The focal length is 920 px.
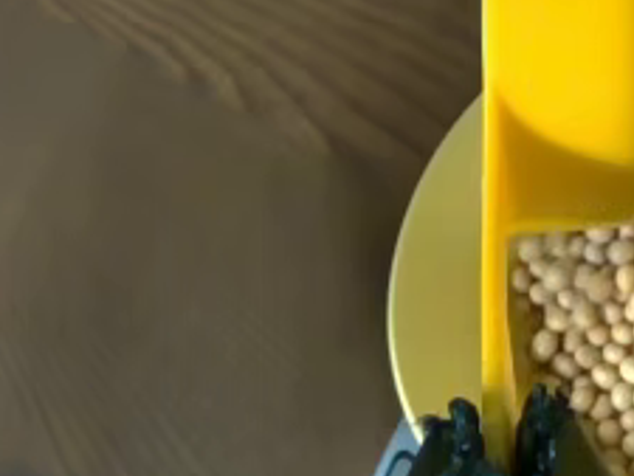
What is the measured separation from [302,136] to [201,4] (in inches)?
5.70

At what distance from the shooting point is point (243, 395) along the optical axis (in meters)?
0.377

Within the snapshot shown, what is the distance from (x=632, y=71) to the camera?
4.15 inches

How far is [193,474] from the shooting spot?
38.2cm

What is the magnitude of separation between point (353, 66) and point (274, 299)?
0.107 m

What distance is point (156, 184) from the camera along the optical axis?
0.478m

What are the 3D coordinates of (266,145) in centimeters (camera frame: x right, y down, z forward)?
(-2.1, -4.3, 42.5)

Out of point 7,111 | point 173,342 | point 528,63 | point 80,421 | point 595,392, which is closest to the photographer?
point 528,63

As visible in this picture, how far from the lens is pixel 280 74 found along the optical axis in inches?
17.27

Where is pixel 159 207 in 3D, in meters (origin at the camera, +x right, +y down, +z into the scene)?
(-0.074, -0.016, 0.468)

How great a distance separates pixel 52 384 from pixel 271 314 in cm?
14.8

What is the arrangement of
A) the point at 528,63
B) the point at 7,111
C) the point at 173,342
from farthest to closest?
the point at 7,111, the point at 173,342, the point at 528,63

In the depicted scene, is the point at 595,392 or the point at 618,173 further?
the point at 595,392

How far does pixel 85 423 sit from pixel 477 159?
0.917ft

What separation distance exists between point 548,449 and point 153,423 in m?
0.348

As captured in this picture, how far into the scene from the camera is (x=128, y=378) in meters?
0.435

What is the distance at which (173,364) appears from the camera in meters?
0.416

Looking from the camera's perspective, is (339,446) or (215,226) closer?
(339,446)

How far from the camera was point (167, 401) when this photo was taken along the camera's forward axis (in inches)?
16.15

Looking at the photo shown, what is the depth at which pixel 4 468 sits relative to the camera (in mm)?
479

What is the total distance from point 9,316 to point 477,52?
0.306m

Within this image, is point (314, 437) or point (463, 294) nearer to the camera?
point (463, 294)

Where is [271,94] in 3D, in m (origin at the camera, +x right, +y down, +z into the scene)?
(-0.020, -0.068, 0.438)
